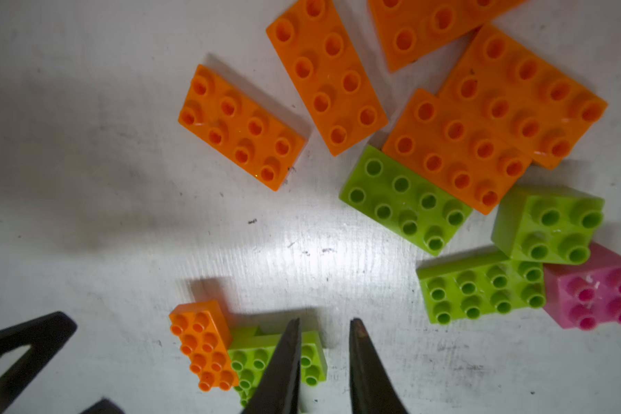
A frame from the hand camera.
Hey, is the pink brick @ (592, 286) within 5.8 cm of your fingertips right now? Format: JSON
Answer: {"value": false}
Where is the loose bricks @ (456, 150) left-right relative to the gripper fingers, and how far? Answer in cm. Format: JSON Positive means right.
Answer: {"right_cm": 6.5}
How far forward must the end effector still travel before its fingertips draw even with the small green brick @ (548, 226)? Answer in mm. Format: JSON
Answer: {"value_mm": 29}
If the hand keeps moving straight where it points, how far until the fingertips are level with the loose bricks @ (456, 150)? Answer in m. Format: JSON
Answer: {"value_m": 0.050}
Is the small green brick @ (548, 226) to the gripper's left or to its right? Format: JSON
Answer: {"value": "right"}
